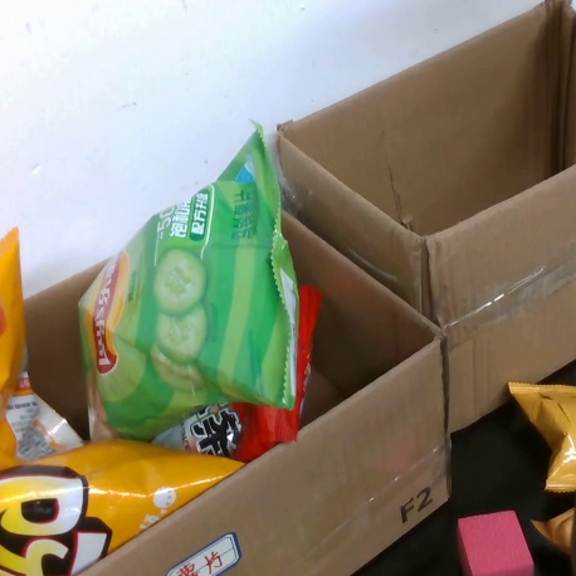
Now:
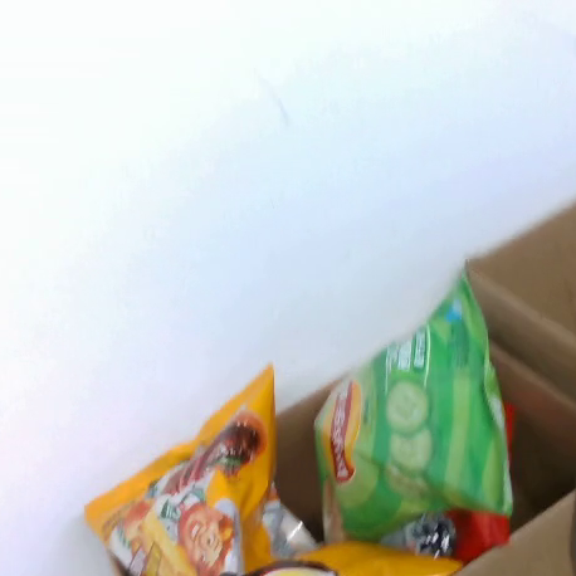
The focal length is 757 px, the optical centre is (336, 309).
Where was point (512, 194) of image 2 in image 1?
[334, 51]
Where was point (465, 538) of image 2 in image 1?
[251, 435]
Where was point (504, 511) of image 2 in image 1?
[285, 404]
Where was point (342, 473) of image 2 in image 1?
[104, 361]
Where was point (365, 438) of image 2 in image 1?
[128, 319]
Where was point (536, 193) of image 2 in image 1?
[361, 53]
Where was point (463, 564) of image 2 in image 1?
[243, 464]
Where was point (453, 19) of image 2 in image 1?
out of view
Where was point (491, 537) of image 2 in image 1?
[277, 433]
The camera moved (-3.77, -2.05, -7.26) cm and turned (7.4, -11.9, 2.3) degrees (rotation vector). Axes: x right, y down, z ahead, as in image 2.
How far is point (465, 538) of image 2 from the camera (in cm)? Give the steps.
In image 1: (251, 435)
Lens distortion: small
With the camera's turn undone = (251, 435) rotated by (-7.4, 11.9, -2.3) degrees = (416, 539)
Disparity in x = 416 − 465 = -49 px
Pixels from centre = 416 − 336 = 80 px
Depth = (focal length × move right − pixels from centre × move ahead) / disparity = (757 × (-3.77) − 80 × (-7.26)) / (-49) = (-2853.89 − (-580.8)) / (-49) = -2273.09 / (-49) = 46.4 cm
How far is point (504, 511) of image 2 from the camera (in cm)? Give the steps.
In image 1: (285, 404)
Lens distortion: small
With the camera's turn undone = (285, 404) rotated by (-7.4, 11.9, -2.3) degrees = (450, 506)
Disparity in x = 450 − 504 = -54 px
Pixels from centre = 450 − 336 = 114 px
Depth = (focal length × move right − pixels from centre × move ahead) / disparity = (757 × (-3.77) − 114 × (-7.26)) / (-54) = (-2853.89 − (-827.64)) / (-54) = -2026.25 / (-54) = 37.5 cm
